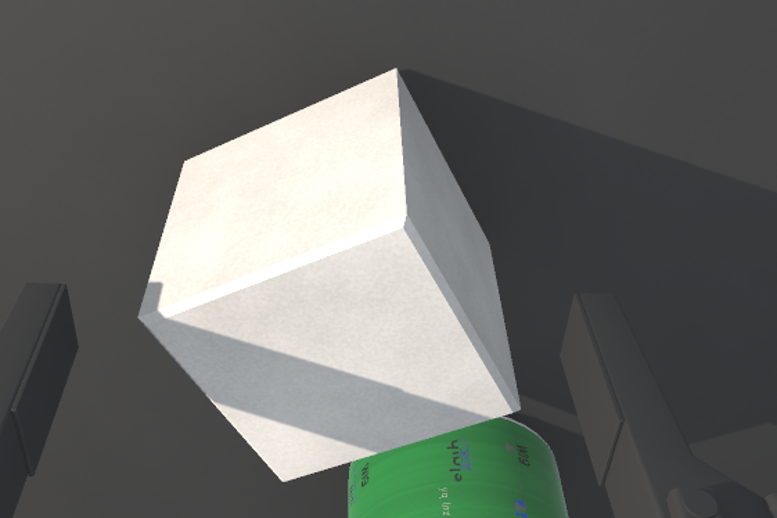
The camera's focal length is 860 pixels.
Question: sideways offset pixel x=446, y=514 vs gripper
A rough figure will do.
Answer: Roughly 32 mm to the right for pixel x=446, y=514.

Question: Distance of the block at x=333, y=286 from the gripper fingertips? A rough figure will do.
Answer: About 11 mm from the block at x=333, y=286.

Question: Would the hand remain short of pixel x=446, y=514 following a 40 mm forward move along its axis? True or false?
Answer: False

